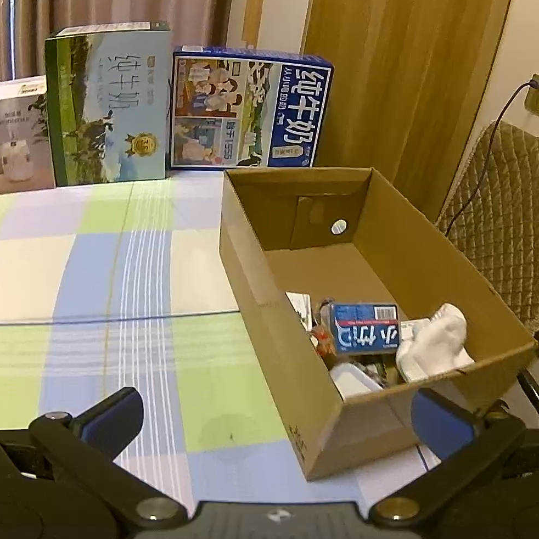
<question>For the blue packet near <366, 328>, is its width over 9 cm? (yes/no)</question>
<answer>No.</answer>
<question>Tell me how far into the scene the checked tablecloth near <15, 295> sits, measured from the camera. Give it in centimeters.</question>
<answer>About 42.3 cm.</answer>
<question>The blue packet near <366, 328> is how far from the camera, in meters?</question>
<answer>Somewhere near 0.406 m.</answer>
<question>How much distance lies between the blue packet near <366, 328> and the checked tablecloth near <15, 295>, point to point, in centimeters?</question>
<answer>Best guess: 41.0 cm.</answer>
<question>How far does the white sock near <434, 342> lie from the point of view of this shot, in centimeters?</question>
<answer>Approximately 37.4 cm.</answer>
